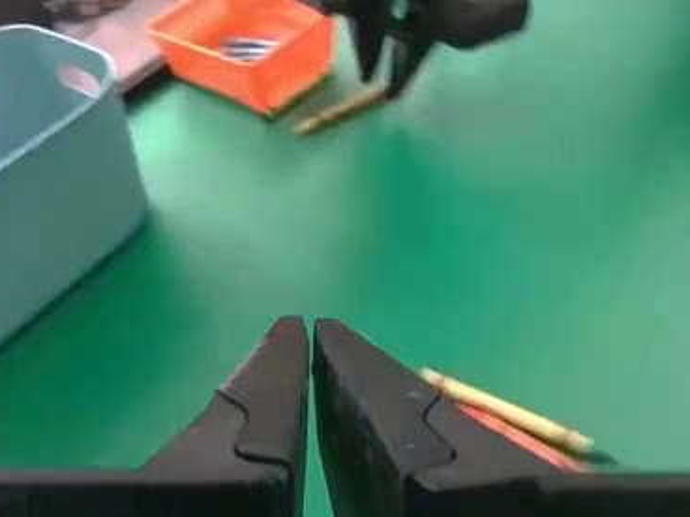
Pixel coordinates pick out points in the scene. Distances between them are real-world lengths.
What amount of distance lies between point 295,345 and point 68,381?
311 mm

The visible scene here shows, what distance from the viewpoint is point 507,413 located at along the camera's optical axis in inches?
12.02

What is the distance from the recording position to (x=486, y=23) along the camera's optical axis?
14.56 inches

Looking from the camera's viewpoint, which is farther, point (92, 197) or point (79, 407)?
point (92, 197)

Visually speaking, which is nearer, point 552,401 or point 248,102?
point 552,401

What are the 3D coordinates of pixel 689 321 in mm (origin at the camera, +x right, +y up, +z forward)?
(172, -31, 336)

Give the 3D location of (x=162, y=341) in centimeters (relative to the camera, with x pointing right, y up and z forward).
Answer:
(-11.3, -5.1, 36.4)

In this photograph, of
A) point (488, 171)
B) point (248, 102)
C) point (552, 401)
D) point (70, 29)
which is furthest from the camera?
point (70, 29)

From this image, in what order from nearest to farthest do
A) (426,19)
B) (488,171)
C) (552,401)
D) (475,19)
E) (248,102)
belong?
(552,401), (475,19), (426,19), (488,171), (248,102)

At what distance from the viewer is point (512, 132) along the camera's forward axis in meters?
0.45

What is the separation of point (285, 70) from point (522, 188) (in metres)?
0.21

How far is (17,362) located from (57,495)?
0.39 metres

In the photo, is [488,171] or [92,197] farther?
[488,171]

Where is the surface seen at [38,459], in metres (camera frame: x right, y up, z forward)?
(-0.170, -0.112, 0.318)

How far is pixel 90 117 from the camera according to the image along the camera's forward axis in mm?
338

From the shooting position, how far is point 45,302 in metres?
0.38

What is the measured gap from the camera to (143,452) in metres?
0.32

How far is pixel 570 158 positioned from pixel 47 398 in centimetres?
36.8

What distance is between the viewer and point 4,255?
0.34 metres

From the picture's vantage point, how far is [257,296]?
37.8cm

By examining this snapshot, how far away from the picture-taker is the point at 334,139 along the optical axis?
474mm

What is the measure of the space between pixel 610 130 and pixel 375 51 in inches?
6.82

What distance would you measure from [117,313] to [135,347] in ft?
0.11
